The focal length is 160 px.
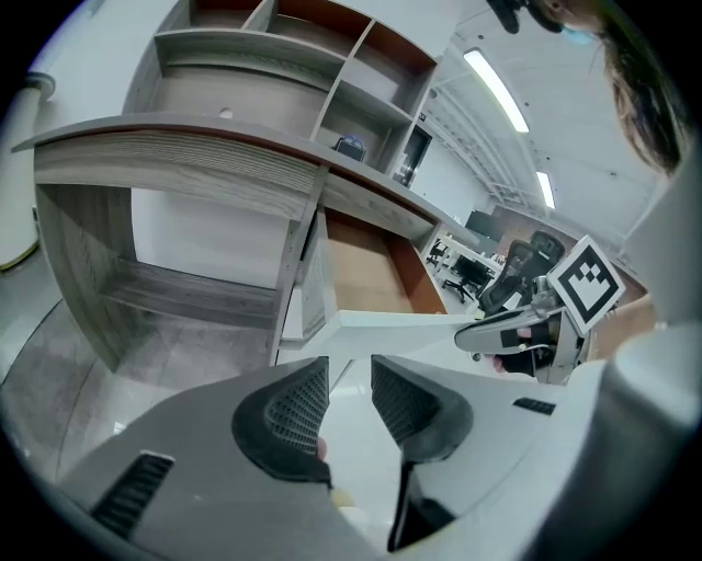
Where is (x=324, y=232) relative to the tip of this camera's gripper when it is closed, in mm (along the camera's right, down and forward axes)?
(-36, -107, 78)

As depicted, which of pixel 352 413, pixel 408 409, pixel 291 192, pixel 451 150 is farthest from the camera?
pixel 451 150

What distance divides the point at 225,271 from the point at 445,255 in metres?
3.29

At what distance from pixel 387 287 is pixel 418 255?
3.11 inches

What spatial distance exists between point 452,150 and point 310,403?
14.976 ft

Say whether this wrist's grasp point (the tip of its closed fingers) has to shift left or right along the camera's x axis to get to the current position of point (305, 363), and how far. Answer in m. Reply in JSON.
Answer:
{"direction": "left", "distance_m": 0.035}

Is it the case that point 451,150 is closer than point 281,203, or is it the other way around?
point 281,203

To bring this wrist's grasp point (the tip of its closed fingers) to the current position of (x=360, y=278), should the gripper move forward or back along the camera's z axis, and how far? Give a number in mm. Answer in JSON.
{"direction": "forward", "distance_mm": 144}

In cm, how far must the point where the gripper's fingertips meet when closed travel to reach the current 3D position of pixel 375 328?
2.2

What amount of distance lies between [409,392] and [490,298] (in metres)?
1.56

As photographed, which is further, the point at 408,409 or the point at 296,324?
the point at 296,324

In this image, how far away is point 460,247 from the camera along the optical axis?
6.662ft

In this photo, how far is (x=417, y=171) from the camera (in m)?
2.93

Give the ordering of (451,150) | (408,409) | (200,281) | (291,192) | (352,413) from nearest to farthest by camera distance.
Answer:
(408,409) < (291,192) < (200,281) < (352,413) < (451,150)

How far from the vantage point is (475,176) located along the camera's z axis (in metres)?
3.19

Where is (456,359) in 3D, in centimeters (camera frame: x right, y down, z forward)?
(83.7, 63.2, 106.5)

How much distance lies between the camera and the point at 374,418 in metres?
0.58

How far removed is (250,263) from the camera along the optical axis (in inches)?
18.01

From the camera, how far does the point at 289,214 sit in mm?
190

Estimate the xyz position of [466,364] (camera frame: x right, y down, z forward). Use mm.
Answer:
(930, 678, 1050)

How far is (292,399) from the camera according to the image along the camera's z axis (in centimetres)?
6.9

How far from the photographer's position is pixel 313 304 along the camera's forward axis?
160 millimetres

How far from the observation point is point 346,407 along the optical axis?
593 mm

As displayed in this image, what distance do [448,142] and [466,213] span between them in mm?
1918

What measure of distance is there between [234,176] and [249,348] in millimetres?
682

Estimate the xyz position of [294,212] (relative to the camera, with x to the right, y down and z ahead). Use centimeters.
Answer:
(-6.6, -8.2, 19.0)

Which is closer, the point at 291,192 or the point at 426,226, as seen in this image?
the point at 291,192
